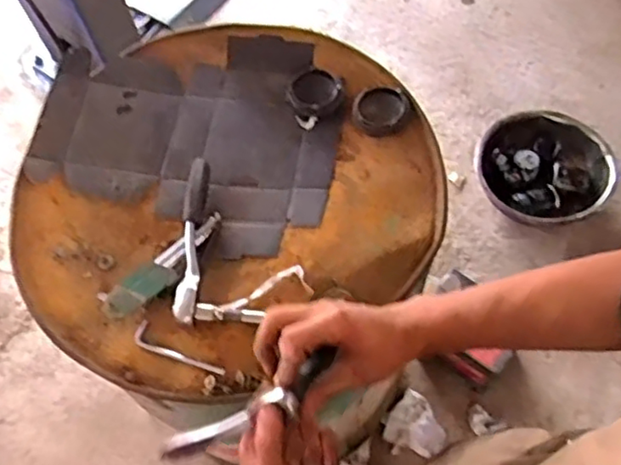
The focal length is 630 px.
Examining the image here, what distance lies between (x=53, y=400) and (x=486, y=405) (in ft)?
3.694

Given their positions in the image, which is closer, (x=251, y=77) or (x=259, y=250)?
(x=259, y=250)

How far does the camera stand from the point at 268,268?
2.635 feet

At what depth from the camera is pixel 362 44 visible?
2.318m

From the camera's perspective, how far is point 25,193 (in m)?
0.869

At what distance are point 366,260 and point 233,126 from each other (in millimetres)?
291

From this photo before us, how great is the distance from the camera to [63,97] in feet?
3.052

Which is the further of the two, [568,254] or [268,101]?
[568,254]

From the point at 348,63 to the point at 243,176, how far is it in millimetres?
241

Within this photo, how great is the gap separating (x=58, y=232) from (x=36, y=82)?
158.0 cm

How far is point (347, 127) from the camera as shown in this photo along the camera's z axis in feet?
3.072

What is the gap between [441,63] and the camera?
7.333 feet

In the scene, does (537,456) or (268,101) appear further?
(268,101)

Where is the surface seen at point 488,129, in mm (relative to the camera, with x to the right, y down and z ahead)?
(557, -322, 1968)

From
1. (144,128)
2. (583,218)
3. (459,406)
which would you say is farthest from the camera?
(583,218)

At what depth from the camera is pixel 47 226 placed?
33.93 inches

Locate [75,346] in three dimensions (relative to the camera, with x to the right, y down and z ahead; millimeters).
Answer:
(-286, 139, 775)

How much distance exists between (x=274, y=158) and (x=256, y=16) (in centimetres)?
178.3

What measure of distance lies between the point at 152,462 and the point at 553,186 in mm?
1340

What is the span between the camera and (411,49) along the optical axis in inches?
89.43

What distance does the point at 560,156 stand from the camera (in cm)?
190.1

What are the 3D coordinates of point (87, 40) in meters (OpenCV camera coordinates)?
(-0.667, -0.577, 1.911)

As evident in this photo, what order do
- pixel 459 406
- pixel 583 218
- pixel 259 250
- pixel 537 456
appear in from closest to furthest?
pixel 537 456
pixel 259 250
pixel 459 406
pixel 583 218
